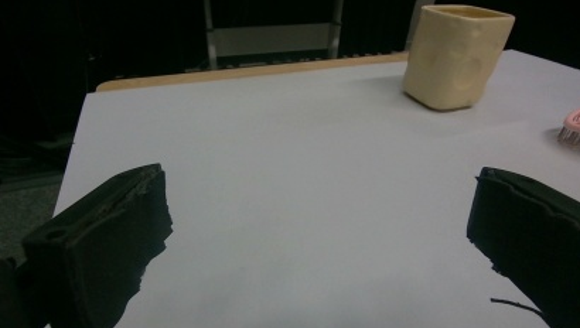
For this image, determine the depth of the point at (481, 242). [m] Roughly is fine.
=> Roughly 0.09 m
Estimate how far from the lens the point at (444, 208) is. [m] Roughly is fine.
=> Roughly 0.25 m
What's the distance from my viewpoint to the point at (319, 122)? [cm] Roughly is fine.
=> Roughly 35 cm
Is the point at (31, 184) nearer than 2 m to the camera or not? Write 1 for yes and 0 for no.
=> 1
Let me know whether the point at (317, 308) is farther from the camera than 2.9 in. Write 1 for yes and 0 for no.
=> 1
